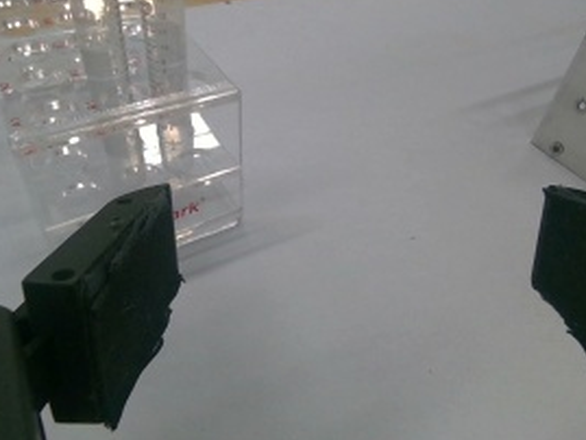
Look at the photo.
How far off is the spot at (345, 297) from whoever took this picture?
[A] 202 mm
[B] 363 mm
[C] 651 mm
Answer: A
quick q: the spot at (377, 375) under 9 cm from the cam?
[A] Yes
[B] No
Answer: B
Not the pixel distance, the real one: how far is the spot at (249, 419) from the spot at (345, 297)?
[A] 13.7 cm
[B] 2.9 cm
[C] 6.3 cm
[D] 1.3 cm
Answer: C
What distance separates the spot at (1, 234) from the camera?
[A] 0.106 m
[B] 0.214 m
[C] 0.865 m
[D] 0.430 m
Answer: B
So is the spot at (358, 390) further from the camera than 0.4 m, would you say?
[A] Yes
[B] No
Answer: B
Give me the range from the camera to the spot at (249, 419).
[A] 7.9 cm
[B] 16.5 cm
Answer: B
